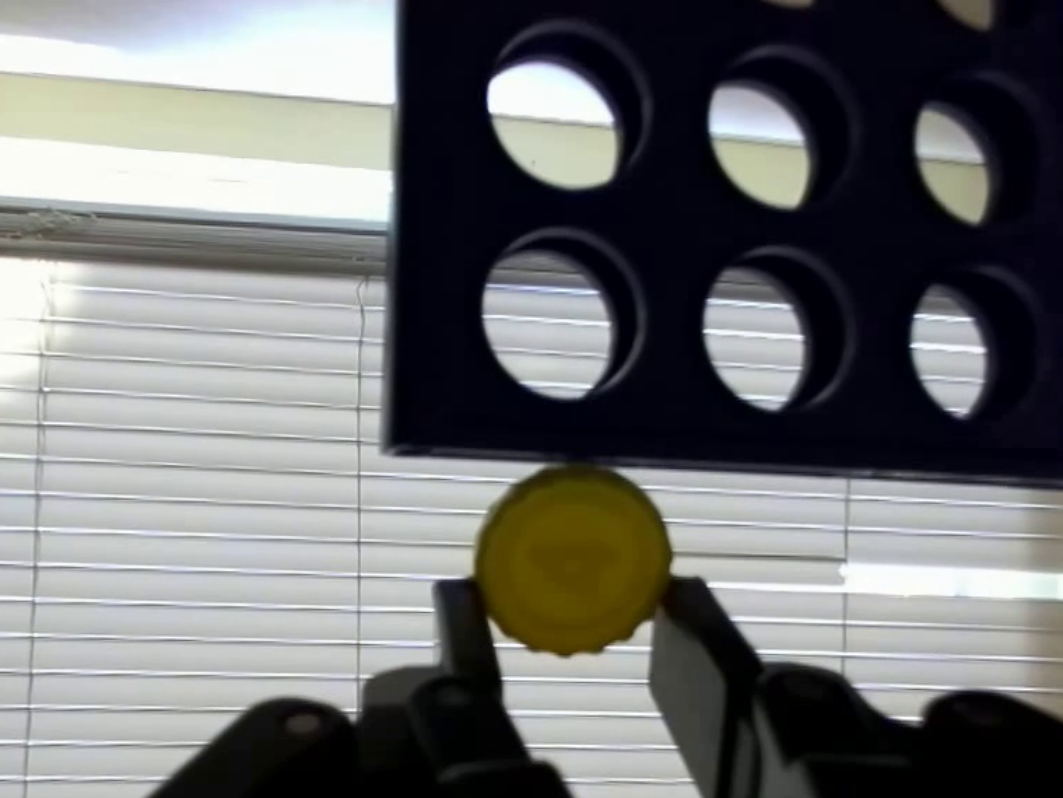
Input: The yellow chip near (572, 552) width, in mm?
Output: About 30 millimetres, judging by the image.
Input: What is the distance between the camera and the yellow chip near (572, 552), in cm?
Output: Maybe 16 centimetres.
